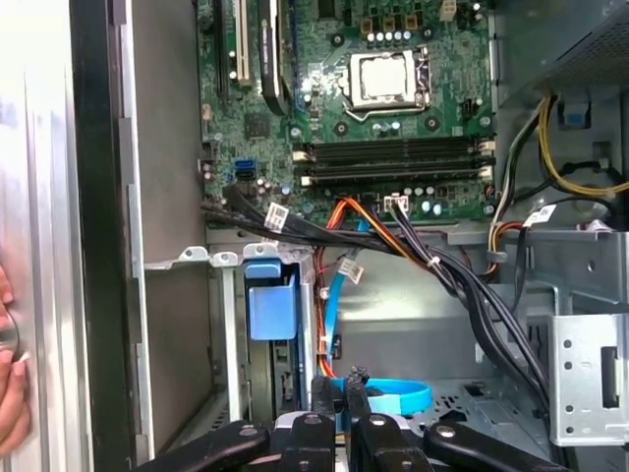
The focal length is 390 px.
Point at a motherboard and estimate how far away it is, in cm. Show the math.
Location: (335, 98)
Opposite edges: (200, 112), (491, 112)
Apparent size = 491 − 200 = 291 px
Real size ≈ 24.4 cm
Depth = focal length × real size ÷ apparent size = 390 × 24.4 ÷ 291 = 32.7 cm
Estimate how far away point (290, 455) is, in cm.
9.3
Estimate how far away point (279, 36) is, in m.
0.26
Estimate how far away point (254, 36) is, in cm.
32.7
